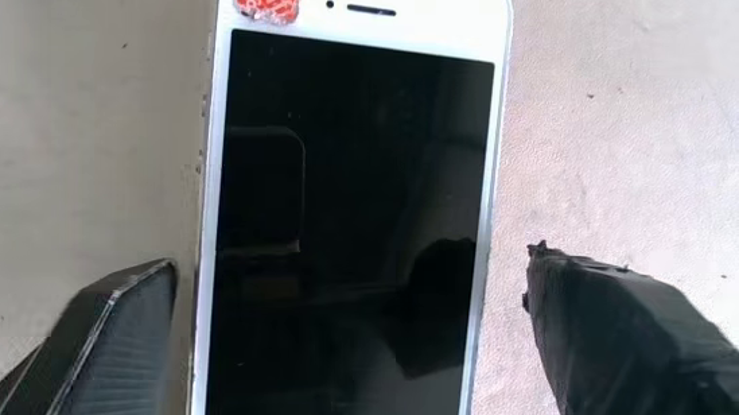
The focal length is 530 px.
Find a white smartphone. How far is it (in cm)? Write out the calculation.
Position in the image: (361, 66)
Endpoints: (201, 244), (484, 270)
Apparent size = sqrt((484 - 201)**2 + (270 - 244)**2) = 284 px
Real size ~ 5.4 cm
Distance = focal length * real size / apparent size = 530 * 5.4 / 284 = 10.1 cm
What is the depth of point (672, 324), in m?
0.066
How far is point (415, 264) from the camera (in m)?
0.101
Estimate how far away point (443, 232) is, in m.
0.102
